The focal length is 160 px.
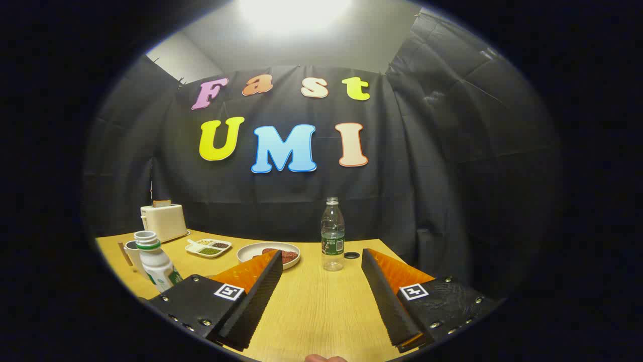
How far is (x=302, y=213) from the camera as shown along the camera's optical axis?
816 mm

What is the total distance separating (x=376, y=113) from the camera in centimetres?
88.1

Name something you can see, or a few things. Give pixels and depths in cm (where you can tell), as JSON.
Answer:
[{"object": "white divided tray", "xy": [208, 247], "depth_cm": 43.9}, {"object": "white toaster", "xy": [163, 221]}, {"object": "clear plastic bottle", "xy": [332, 235]}, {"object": "white plate", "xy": [266, 249]}, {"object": "wooden table", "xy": [311, 311]}, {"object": "black cloth wall", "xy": [427, 190], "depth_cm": 71.4}]

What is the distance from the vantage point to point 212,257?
0.386m

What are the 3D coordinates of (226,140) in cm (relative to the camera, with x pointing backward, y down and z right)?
(-79.3, -31.4, -56.0)

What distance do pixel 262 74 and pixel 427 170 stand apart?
127.1 cm

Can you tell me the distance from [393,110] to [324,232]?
95.6 cm

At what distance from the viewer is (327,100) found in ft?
2.862

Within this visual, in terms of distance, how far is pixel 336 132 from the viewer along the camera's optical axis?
0.861 metres

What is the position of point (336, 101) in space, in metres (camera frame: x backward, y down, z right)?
(-0.878, -0.600, 0.077)

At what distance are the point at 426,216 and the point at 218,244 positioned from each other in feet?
3.072

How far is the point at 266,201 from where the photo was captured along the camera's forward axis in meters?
0.801

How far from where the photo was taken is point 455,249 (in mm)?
535

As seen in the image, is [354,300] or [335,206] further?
[335,206]

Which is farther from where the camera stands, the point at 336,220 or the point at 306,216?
the point at 306,216

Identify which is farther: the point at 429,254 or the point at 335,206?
the point at 429,254

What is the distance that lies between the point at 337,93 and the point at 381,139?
439 millimetres

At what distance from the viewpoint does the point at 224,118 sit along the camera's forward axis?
79.7cm
